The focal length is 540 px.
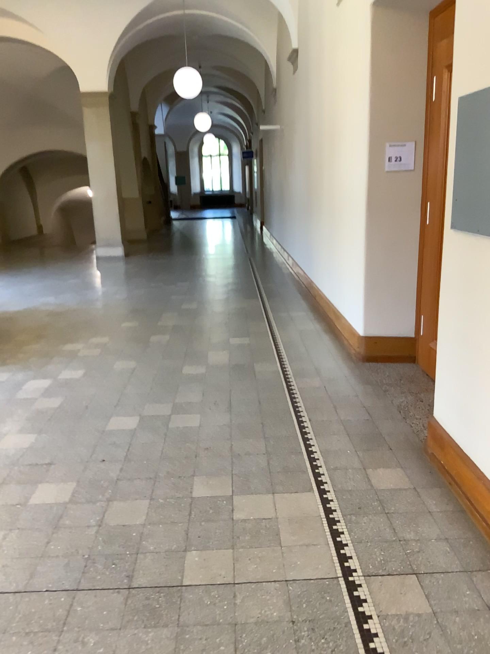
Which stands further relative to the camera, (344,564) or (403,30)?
(403,30)

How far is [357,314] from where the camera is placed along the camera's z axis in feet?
15.1

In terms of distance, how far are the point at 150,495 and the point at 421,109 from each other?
3.34 m

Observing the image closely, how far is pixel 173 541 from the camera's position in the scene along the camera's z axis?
236cm

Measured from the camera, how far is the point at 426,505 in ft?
8.37

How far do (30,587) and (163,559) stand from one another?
0.51 meters

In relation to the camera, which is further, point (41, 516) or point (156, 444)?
point (156, 444)

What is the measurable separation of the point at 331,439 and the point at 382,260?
1.74 meters

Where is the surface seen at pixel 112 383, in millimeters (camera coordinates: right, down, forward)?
(-1023, 492, 4230)

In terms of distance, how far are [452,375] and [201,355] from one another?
2.52 metres

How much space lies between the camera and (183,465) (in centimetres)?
300

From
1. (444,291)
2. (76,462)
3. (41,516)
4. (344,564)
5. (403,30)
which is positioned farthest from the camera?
(403,30)

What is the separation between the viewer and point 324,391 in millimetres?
3953

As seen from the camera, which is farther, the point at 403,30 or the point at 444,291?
the point at 403,30

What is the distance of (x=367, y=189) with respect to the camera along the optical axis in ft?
13.9

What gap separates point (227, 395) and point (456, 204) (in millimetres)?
2081

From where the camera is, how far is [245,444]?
3.21 m

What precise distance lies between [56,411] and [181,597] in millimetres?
2071

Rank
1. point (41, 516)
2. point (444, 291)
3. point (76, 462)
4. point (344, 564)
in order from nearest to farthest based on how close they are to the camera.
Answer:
point (344, 564) → point (41, 516) → point (444, 291) → point (76, 462)

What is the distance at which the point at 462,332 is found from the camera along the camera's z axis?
8.45 ft

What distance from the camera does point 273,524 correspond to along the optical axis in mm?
2467

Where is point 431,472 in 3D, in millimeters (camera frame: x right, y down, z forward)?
(978, 797, 2842)

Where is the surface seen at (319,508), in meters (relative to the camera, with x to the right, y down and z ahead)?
(0.35, 0.89, 2.56)
